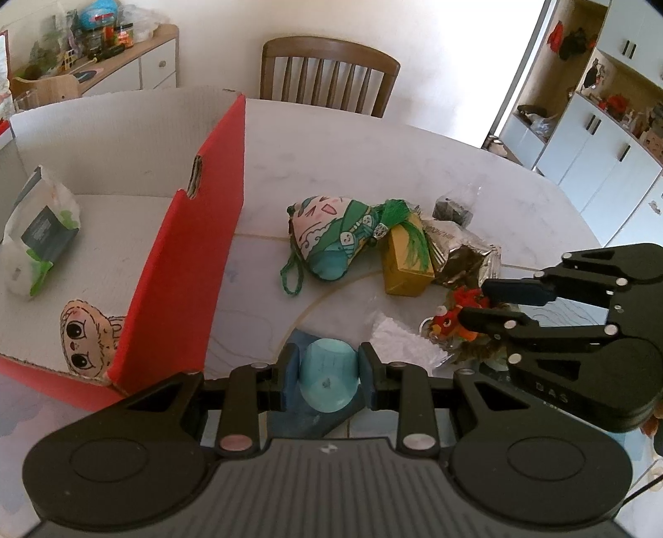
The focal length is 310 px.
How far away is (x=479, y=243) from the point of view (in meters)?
0.24

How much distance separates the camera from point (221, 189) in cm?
18.2

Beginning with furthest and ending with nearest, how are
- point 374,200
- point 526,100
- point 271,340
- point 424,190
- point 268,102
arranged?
point 526,100 → point 268,102 → point 424,190 → point 374,200 → point 271,340

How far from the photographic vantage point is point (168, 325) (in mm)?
111

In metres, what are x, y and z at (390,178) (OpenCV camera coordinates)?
(0.068, -0.105, 0.347)

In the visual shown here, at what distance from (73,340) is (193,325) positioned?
7.9cm

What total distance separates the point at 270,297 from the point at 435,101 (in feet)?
3.78

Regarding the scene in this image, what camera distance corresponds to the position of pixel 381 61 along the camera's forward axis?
83.0 cm

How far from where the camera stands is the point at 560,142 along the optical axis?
1768 mm

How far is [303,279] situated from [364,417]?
10.9cm

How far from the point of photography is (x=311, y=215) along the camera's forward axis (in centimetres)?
22.8

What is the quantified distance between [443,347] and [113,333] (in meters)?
0.21

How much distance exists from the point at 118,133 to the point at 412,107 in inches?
43.87

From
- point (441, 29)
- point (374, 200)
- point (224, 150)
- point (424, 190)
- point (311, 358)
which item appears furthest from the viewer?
point (441, 29)

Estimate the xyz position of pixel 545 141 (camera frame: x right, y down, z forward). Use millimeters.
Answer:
(1735, -1040, 1934)

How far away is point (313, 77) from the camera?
90.4cm

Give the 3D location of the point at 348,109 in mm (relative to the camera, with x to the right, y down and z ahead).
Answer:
(61, -565, 1001)

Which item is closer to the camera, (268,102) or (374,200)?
(374,200)

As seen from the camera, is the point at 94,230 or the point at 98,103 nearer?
the point at 98,103

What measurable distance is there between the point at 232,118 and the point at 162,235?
0.11 meters

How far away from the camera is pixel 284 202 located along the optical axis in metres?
0.29

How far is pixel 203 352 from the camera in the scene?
171mm

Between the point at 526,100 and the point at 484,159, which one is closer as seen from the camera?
the point at 484,159
